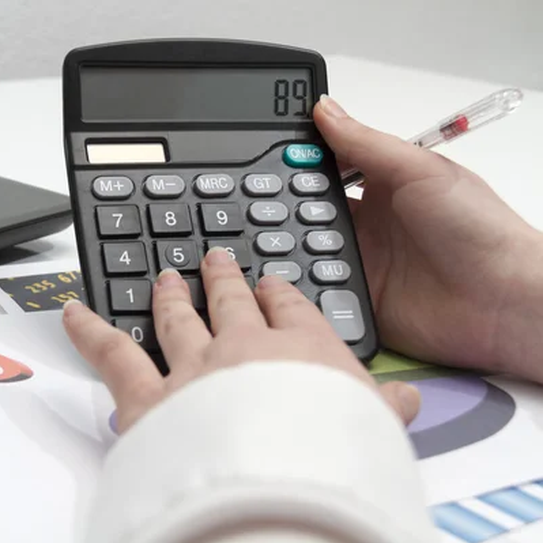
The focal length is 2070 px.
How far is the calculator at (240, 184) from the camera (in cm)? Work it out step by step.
Edges: (161, 39), (163, 370)
True size across the line of sight ≈ 14.4 cm
Size in the image = √((163 - 161)² + (370 - 39)²) = 331 px
Distance = focal length · true size / size in the image = 2070 · 14.4 / 331 = 90.1 cm
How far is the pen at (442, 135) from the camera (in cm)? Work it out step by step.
Edges: (342, 184), (522, 93)
True size across the line of sight ≈ 9.1 cm
Size in the image = √((522 - 342)² + (184 - 93)²) = 202 px
Distance = focal length · true size / size in the image = 2070 · 9.1 / 202 = 93.3 cm
